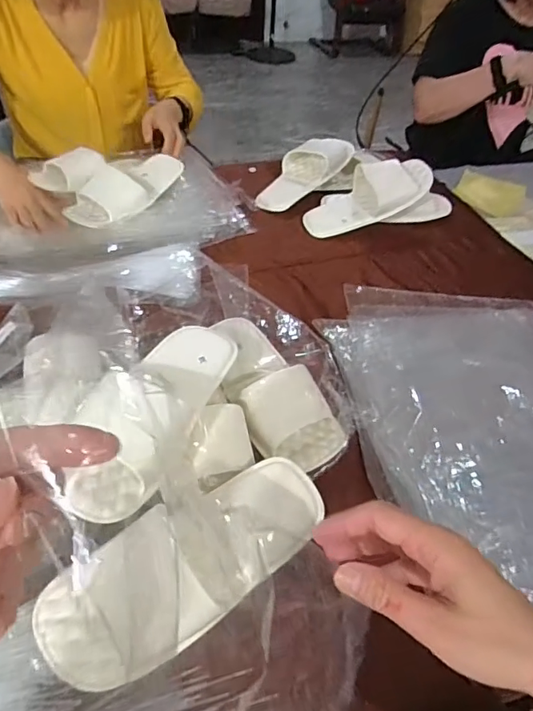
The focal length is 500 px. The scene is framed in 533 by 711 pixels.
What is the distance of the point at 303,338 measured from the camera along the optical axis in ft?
2.088

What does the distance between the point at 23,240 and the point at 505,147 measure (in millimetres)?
1480

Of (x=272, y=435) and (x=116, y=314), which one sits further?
(x=116, y=314)

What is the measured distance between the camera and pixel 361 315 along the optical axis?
622mm

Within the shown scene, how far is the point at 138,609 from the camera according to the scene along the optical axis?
0.413 m

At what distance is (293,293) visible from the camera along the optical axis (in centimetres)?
77.7

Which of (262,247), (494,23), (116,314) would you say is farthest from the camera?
(494,23)

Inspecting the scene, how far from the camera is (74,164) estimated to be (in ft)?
2.872

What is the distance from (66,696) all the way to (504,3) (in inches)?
69.04

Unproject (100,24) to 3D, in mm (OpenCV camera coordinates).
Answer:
(-340, -678, 1034)

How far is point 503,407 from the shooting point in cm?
57.4

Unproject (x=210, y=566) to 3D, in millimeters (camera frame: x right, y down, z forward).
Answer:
(-48, 180, 432)

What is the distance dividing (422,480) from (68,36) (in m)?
1.078

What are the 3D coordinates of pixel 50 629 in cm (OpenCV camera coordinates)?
(-16.9, 21.5, 39.6)

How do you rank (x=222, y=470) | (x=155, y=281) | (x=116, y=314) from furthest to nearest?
(x=155, y=281), (x=116, y=314), (x=222, y=470)

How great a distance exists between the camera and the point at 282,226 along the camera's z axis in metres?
0.896

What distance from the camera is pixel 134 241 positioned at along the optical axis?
82.3 centimetres

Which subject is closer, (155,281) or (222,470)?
(222,470)

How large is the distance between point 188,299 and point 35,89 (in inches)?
27.13

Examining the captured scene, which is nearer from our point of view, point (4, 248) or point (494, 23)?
point (4, 248)

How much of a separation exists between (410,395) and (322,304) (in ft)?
0.830

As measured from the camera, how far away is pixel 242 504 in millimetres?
455

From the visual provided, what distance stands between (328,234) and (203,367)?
17.36 inches
